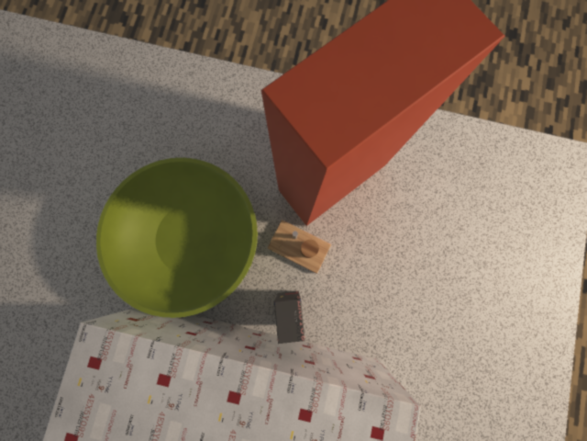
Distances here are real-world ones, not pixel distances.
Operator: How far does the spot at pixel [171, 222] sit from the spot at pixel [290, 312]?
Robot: 0.177 metres
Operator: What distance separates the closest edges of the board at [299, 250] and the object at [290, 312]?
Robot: 0.025 metres
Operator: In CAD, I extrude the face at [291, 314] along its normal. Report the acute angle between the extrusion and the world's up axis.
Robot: 0°
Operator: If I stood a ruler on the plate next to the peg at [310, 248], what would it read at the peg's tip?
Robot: 0.033 metres
